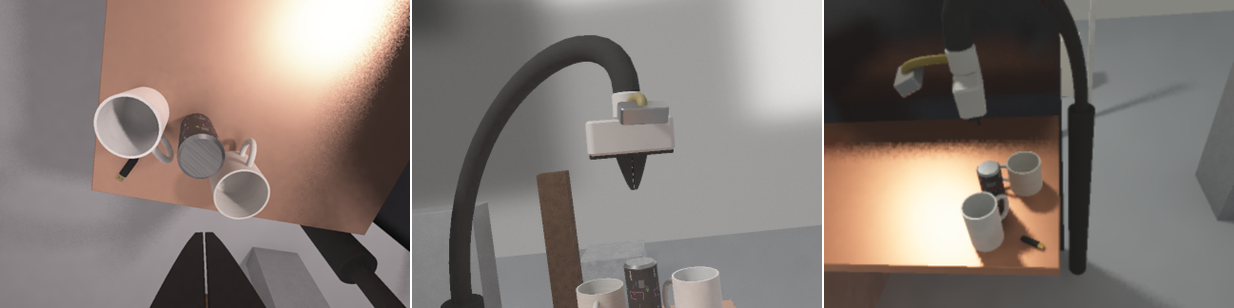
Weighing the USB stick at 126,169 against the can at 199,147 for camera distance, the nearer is the can.
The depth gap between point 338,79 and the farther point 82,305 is 1.42 meters.
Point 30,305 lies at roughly 1.73 meters from the camera.
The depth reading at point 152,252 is 1.63 meters.
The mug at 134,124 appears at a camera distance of 0.35 meters.
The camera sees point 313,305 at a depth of 1.32 meters.
